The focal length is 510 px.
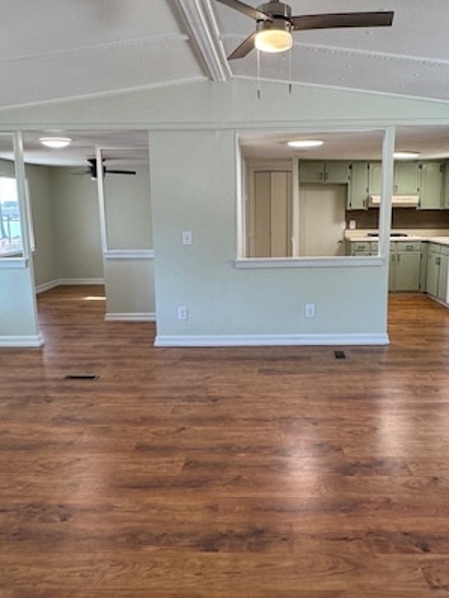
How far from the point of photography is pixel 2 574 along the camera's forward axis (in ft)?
7.18

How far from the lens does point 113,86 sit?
5123 millimetres

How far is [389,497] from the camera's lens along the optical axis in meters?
2.61

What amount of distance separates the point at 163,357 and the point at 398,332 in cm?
291

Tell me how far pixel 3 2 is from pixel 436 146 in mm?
5893

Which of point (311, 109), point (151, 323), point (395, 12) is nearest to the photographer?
point (395, 12)

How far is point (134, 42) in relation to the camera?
395 centimetres

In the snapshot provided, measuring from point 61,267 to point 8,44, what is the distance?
23.4 ft

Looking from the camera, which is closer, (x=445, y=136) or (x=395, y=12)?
(x=395, y=12)

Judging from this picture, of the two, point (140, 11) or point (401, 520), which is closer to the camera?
point (401, 520)

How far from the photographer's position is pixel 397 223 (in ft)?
29.8

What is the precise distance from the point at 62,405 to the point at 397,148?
5716mm

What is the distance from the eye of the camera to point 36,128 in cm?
559

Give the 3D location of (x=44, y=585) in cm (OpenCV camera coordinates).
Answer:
(-73, 118, 211)

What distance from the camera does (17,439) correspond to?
355 centimetres

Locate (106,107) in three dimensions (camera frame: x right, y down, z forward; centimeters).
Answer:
(-121, -200, 545)

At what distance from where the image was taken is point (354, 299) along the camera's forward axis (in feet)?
18.1

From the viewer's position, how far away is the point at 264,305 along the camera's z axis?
18.4 ft

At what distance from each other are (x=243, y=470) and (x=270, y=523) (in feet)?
1.77

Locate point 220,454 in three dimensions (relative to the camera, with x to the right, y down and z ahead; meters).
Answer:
(-0.01, 0.98, 3.18)

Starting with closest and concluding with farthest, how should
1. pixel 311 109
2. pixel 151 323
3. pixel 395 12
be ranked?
pixel 395 12 < pixel 311 109 < pixel 151 323

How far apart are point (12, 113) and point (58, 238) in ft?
16.3

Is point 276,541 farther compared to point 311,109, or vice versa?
point 311,109
